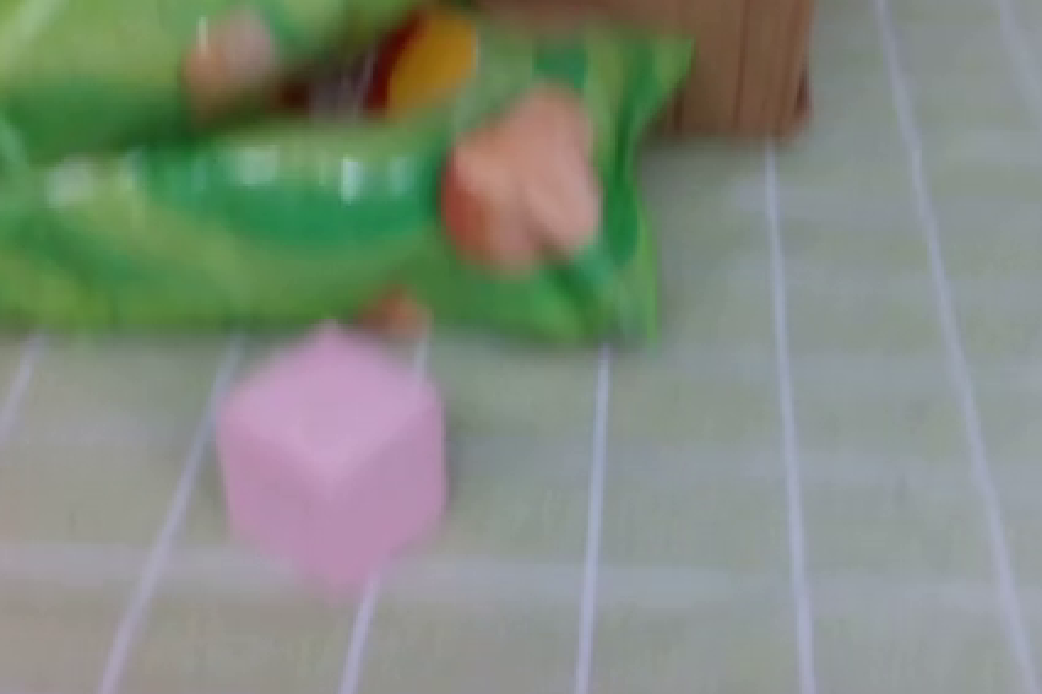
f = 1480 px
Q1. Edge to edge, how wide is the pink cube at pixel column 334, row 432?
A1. 0.056 m

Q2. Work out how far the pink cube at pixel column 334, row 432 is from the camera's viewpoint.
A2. 0.315 m

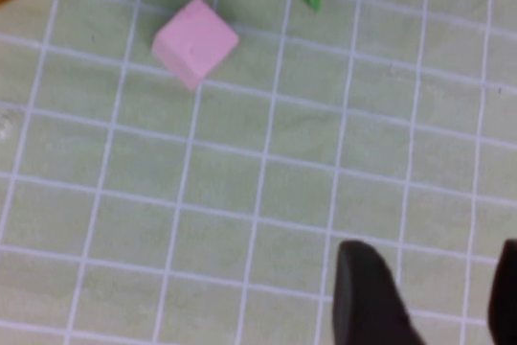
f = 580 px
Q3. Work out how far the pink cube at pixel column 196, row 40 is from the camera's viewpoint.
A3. 0.328 m

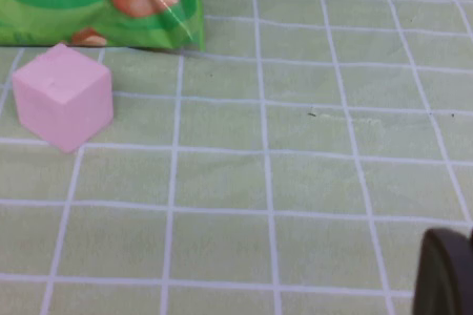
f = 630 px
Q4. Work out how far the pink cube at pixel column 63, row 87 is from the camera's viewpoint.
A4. 0.309 m

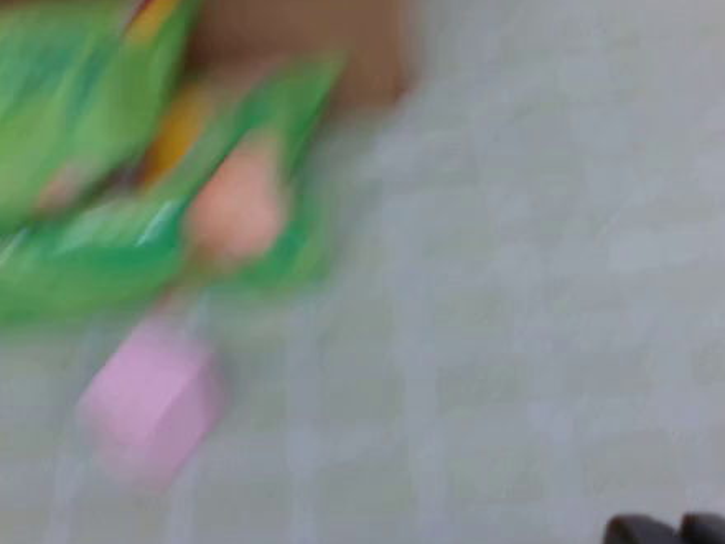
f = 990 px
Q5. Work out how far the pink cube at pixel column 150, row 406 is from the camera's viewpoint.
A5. 0.373 m

